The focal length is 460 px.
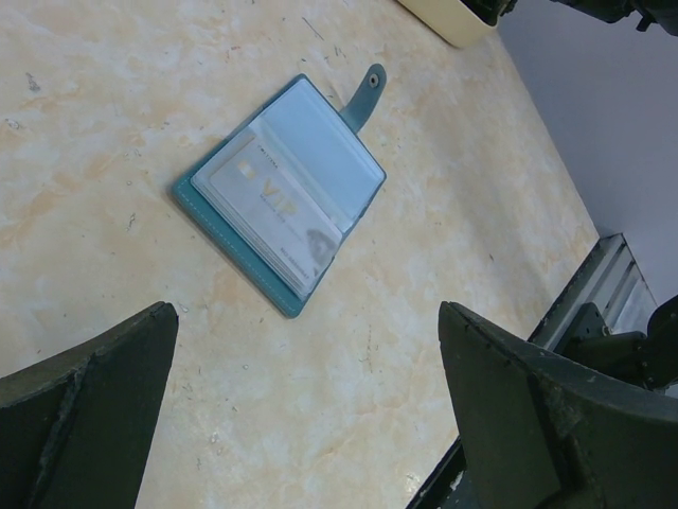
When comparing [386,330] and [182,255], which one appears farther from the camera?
[386,330]

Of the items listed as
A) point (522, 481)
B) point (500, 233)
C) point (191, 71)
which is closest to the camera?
point (522, 481)

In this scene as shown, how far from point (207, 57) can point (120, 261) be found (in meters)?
0.15

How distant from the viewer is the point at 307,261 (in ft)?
0.92

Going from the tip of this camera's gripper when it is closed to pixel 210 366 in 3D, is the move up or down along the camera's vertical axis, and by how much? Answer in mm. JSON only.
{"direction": "down", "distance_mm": 39}

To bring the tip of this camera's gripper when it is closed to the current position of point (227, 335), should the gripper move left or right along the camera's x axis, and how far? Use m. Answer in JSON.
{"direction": "left", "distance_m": 0.050}

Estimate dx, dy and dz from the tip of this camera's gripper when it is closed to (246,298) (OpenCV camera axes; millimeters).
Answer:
(-42, 6, 110)

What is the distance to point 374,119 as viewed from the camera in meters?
0.39

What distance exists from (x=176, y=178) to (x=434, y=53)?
0.36m

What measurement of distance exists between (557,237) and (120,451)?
0.56m

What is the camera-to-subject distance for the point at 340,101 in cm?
36.7

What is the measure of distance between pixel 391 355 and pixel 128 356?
23.7 centimetres

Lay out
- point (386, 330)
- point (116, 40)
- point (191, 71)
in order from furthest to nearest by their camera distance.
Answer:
point (386, 330) → point (191, 71) → point (116, 40)

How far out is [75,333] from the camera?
0.641ft

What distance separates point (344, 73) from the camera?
0.38 m

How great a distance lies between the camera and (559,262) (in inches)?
21.60

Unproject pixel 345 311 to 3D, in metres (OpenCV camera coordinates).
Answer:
(0.004, 0.038, 0.307)

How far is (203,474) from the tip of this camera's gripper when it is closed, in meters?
0.12

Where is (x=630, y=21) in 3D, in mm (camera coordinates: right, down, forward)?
(370, -296, 606)

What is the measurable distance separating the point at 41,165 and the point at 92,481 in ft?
0.56

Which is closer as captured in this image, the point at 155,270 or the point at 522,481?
the point at 522,481

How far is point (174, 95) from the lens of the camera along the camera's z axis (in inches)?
10.45

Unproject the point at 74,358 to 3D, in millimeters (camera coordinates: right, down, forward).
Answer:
(-56, 22, 92)

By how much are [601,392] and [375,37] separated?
414 mm

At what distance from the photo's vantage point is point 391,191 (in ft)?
1.24

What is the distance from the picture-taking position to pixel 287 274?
0.27 metres

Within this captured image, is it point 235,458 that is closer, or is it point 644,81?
point 235,458
